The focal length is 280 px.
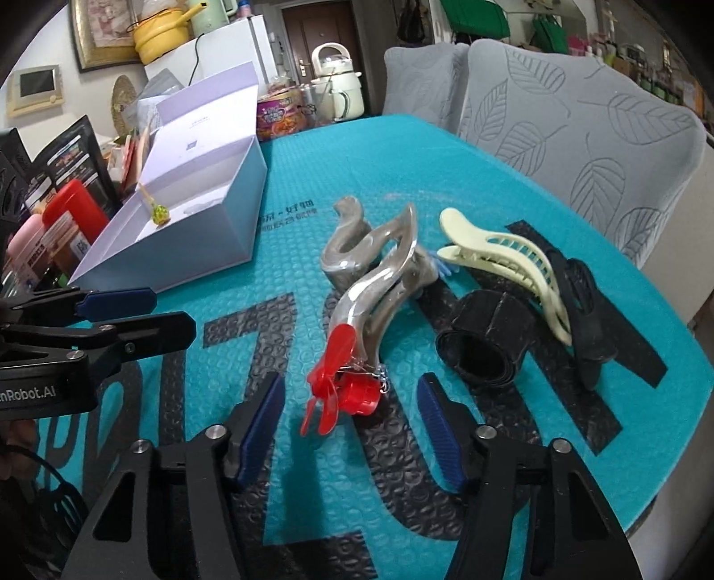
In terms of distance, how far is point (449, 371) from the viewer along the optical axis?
12.9 cm

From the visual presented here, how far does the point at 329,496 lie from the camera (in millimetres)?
100

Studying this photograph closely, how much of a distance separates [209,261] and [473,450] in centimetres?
22.1

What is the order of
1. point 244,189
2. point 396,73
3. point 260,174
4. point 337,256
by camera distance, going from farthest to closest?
point 396,73, point 260,174, point 244,189, point 337,256

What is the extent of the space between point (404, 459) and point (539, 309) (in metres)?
0.118

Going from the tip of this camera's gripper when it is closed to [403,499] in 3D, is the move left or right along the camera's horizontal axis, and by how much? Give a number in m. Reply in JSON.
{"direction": "right", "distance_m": 0.021}

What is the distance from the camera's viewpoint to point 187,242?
18.8 centimetres

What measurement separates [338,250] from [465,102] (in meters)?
0.474

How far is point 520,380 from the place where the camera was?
117 mm

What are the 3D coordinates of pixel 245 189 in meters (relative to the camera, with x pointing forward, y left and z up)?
(0.233, 0.101, 0.110)

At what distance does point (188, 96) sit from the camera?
0.358 meters

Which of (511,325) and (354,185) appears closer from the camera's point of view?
(511,325)

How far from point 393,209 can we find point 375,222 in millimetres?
26

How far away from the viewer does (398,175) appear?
0.271m

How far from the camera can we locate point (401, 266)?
13.0 cm

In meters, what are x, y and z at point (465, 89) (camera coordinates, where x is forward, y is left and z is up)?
(0.471, -0.278, 0.523)

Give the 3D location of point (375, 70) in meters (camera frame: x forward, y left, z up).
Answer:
(2.539, -0.309, 2.962)

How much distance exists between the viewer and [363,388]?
0.110 metres

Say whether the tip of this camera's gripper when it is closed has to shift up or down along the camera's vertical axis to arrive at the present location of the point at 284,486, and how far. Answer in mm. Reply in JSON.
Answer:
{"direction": "down", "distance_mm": 48}

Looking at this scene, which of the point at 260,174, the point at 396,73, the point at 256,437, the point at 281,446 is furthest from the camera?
the point at 396,73

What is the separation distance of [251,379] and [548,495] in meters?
0.148

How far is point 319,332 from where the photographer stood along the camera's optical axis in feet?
0.518

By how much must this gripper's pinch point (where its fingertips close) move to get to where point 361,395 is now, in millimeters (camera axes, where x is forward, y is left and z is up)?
(-20, -3, -1)

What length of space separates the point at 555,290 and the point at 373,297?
0.331 ft

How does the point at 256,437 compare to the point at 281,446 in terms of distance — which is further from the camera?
the point at 281,446

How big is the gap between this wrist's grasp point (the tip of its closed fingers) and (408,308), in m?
0.055

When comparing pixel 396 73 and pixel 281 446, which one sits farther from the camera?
pixel 396 73
